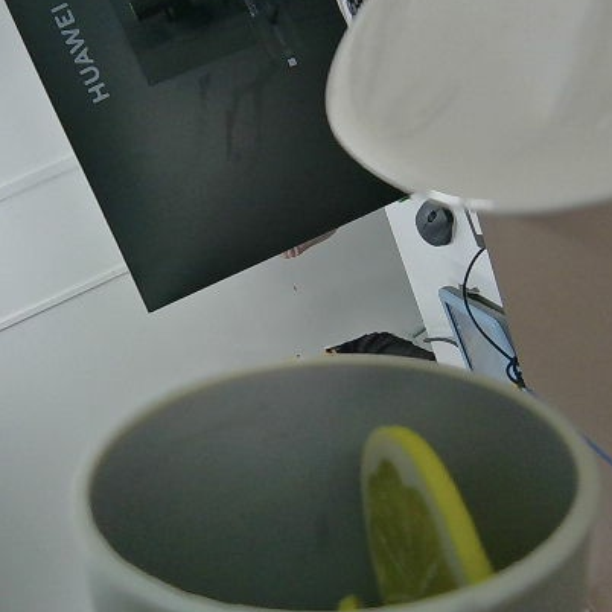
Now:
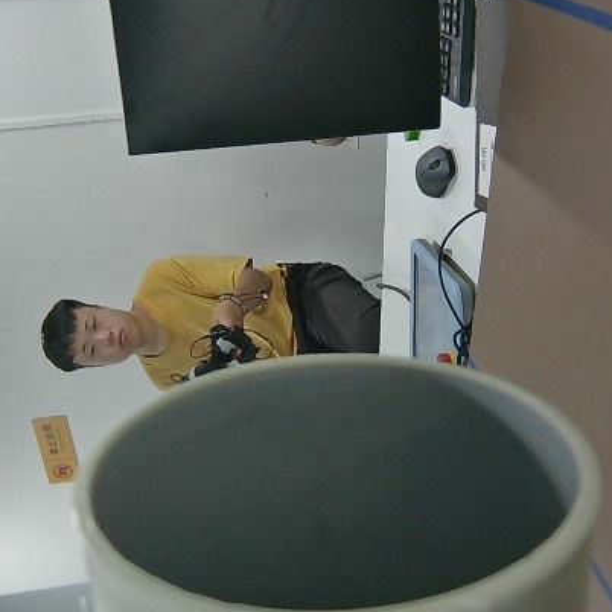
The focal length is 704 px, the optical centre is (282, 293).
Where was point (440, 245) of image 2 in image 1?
[463, 287]
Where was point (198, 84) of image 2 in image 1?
[189, 230]
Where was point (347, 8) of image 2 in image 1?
[296, 120]
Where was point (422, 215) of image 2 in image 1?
[439, 263]
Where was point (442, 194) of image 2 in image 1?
[449, 239]
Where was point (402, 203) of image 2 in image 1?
[417, 258]
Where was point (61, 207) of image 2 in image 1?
[111, 365]
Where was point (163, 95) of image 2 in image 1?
[162, 250]
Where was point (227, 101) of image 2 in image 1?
[219, 235]
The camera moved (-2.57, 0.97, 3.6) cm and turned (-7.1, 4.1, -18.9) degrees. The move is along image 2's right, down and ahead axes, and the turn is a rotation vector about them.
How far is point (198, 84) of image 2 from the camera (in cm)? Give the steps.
Same point in image 1: (189, 230)
Lens distortion: small
With the camera's turn undone = (189, 230) rotated by (7.1, -4.1, 18.9) degrees = (176, 105)
Disparity in x = 176 − 198 = -22 px
Pixels from centre = 176 − 282 = -106 px
Depth = (focal length × move right − pixels from centre × move ahead) ÷ disparity = (704 × (-2.57) − (-106) × 3.6) ÷ (-22) = (-1809.28 − (-381.6)) ÷ (-22) = -1427.68 ÷ (-22) = 64.9 cm
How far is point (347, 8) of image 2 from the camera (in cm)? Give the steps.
Same point in image 1: (296, 120)
Lens distortion: small
With the camera's turn undone = (296, 120) rotated by (7.1, -4.1, 18.9) degrees = (318, 32)
Disparity in x = 318 − 347 = -29 px
Pixels from centre = 318 − 282 = 36 px
Depth = (focal length × move right − pixels from centre × move ahead) ÷ disparity = (704 × (-2.57) − 36 × 3.6) ÷ (-29) = (-1809.28 − 129.6) ÷ (-29) = -1938.88 ÷ (-29) = 66.9 cm
